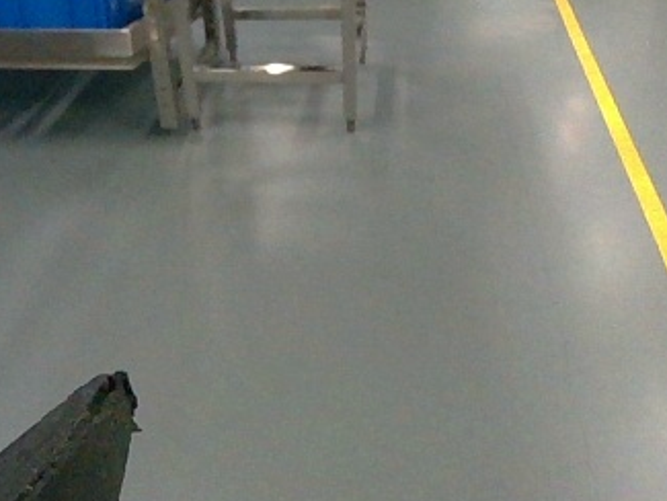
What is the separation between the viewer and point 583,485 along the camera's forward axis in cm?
131.2

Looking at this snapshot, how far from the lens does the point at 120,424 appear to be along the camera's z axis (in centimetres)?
9.9

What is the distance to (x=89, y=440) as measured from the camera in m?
0.088

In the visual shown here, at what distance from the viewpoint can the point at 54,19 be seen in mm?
2140

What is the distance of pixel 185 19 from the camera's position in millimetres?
2289

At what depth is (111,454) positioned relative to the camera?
0.095 meters

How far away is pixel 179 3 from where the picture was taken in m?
2.247

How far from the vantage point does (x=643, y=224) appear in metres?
1.952
